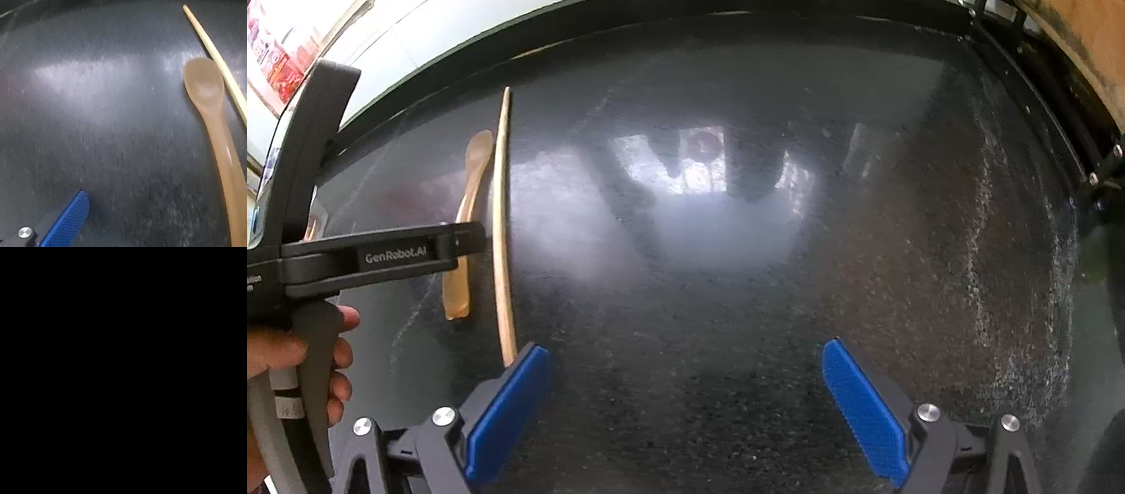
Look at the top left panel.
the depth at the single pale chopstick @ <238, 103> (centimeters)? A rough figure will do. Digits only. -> 11
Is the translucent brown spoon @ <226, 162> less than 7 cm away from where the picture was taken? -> no
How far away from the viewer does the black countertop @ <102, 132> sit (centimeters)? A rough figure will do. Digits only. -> 13
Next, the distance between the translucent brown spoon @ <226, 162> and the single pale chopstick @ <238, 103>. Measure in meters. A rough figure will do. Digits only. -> 0.04
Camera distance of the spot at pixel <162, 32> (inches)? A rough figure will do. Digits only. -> 6
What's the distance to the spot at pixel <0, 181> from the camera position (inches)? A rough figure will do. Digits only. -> 5
